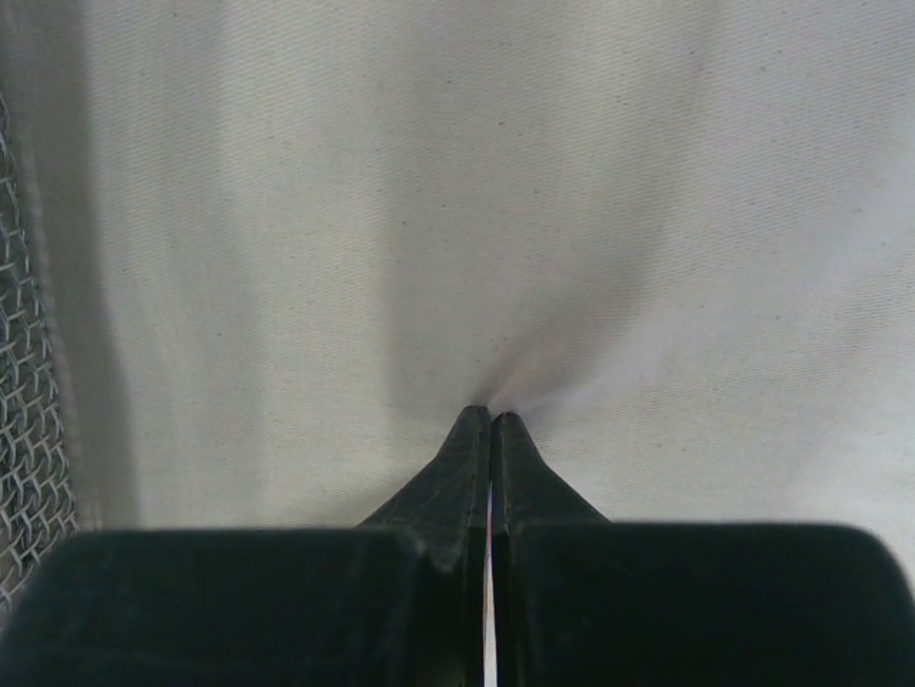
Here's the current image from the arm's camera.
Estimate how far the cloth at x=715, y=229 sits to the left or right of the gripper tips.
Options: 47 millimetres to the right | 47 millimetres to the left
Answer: 47 millimetres to the right
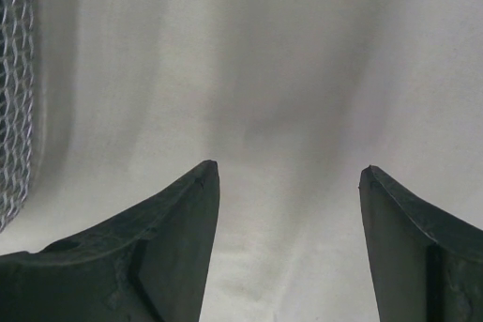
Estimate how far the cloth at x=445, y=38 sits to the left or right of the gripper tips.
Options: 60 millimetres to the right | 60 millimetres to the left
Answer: 60 millimetres to the right
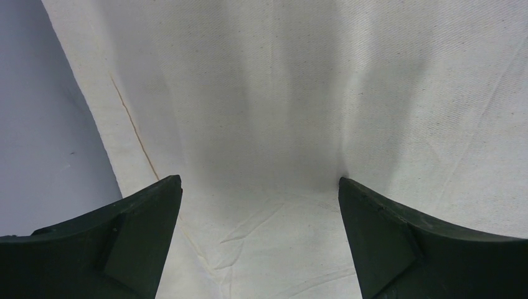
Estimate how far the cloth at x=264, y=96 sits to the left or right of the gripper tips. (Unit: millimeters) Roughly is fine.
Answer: 3 millimetres to the right
